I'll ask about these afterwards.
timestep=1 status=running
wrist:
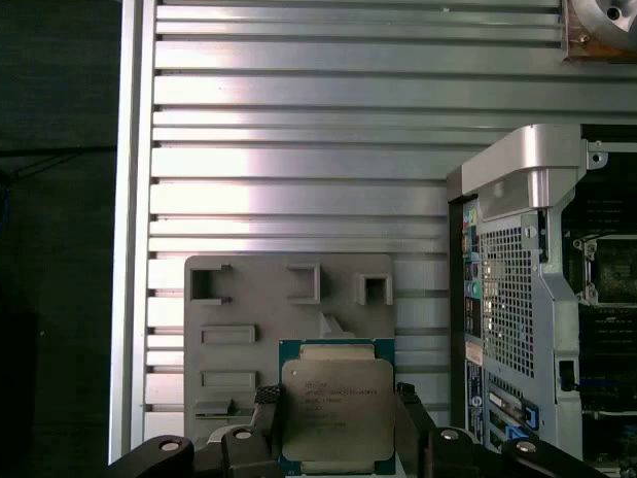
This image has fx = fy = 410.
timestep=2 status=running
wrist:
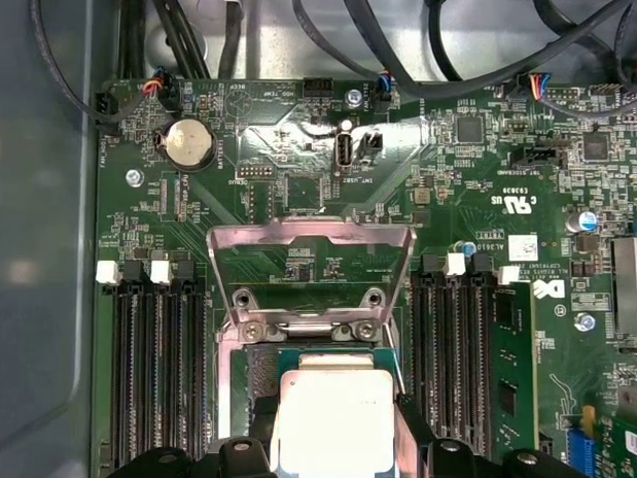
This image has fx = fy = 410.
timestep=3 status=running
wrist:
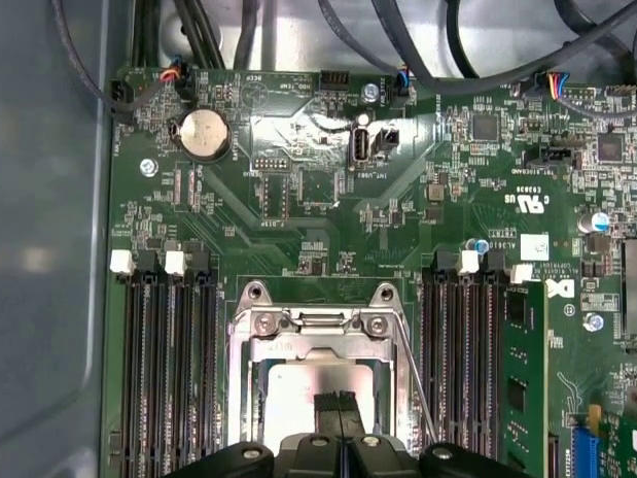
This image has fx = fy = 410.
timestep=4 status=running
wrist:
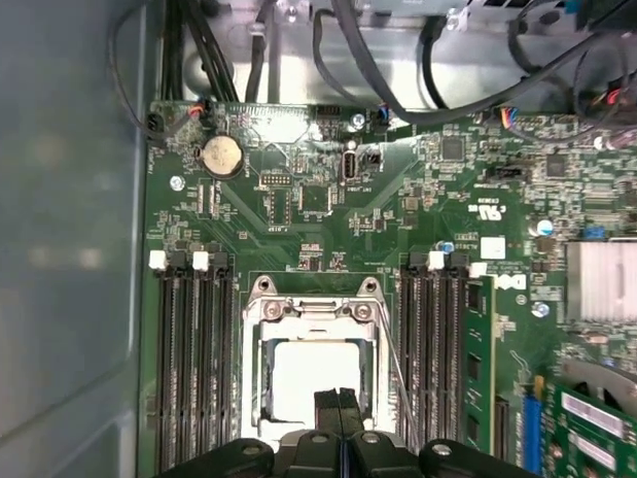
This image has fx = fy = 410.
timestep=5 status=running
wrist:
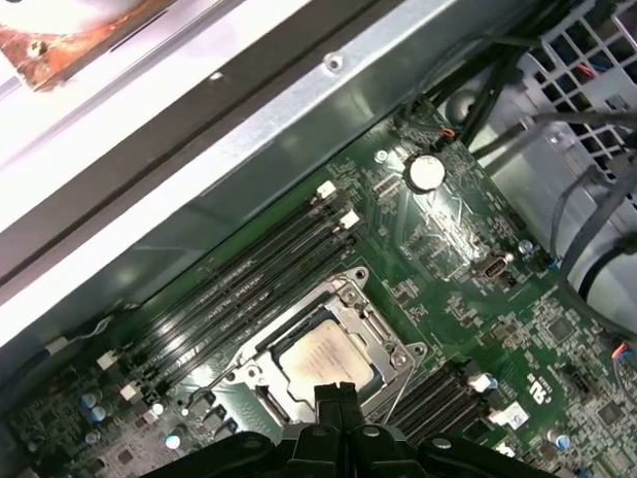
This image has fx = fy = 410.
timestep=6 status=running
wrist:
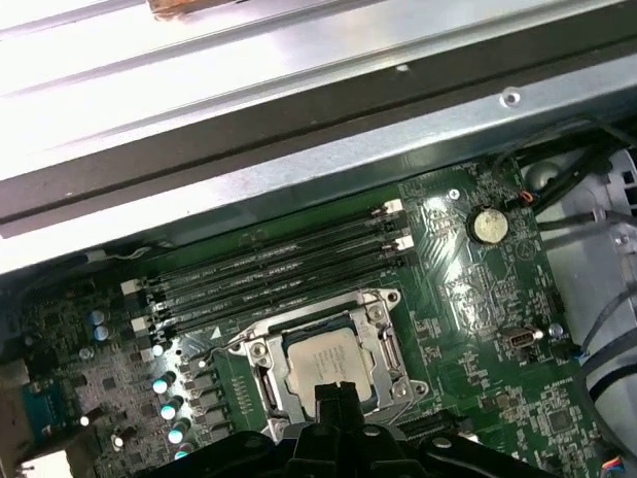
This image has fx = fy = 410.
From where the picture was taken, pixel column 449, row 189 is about 24.1 centimetres away.
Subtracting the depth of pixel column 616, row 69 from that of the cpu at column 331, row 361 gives 13.6 centimetres.
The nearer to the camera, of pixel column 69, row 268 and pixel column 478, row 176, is pixel column 69, row 268.
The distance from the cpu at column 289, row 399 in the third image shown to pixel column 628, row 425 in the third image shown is 12.8 centimetres.
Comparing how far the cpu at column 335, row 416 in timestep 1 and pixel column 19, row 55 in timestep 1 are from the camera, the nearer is the cpu at column 335, row 416 in timestep 1.
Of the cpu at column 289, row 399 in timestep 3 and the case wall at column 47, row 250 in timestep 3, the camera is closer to the case wall.
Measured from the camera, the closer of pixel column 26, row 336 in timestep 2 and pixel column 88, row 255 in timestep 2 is pixel column 26, row 336 in timestep 2.
